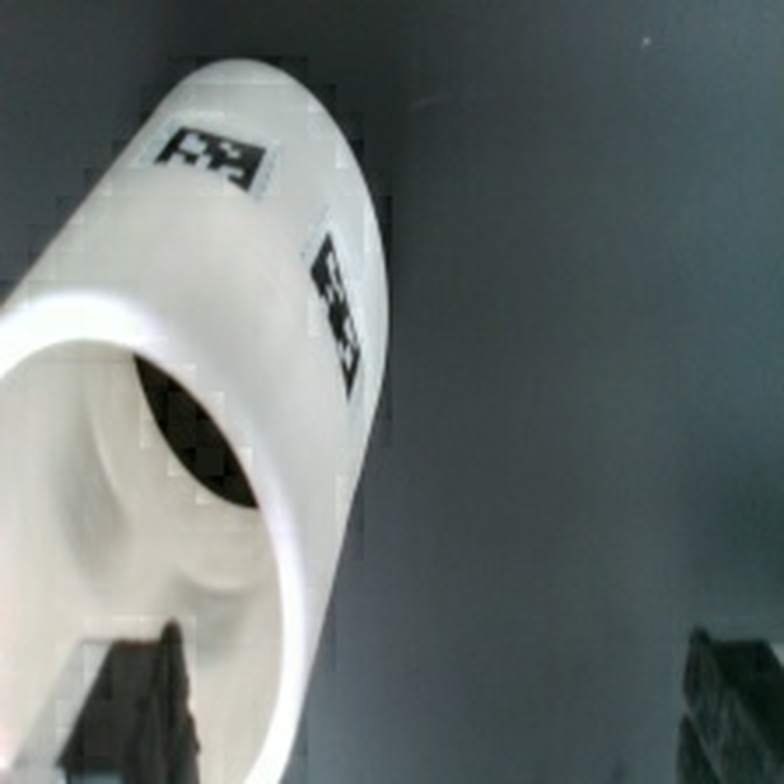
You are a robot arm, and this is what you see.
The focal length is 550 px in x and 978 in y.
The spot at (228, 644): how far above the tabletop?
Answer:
It's 5.7 centimetres up.
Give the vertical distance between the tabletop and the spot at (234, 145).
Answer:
It's 4.7 centimetres up.
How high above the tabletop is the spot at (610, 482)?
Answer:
Its height is 0.0 centimetres.
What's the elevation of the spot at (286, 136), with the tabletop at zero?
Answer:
Its height is 3.3 centimetres.
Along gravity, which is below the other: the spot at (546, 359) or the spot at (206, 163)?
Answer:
It's the spot at (546, 359).
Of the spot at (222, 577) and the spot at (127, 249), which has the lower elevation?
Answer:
The spot at (222, 577) is lower.
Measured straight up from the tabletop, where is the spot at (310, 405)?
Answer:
Its height is 7.9 centimetres.
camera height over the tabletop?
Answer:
The camera is at 17.8 centimetres.
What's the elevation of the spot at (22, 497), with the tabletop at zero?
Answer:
It's 7.0 centimetres up.
